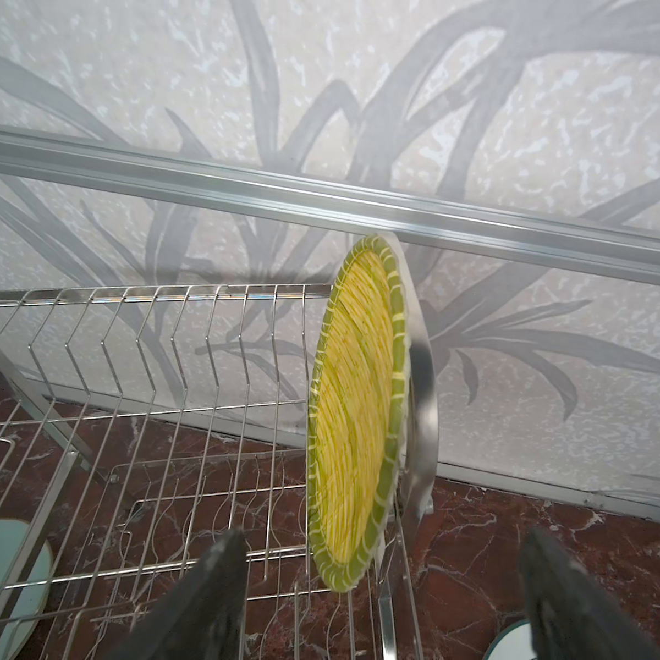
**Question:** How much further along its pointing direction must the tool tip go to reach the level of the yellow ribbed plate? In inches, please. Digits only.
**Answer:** 5.1

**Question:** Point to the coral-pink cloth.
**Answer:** Not in the image.

